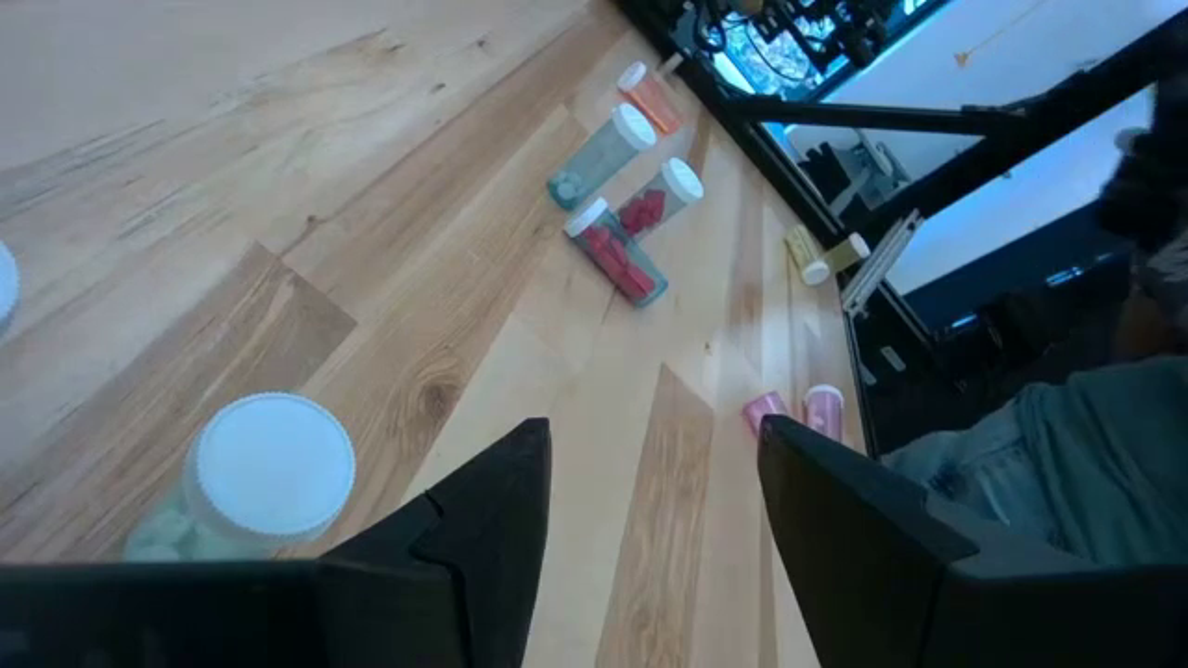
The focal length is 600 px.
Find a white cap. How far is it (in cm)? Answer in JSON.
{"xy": [633, 127], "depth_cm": 30.5}
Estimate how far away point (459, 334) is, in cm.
23.5
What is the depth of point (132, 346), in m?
0.15
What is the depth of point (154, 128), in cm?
18.6
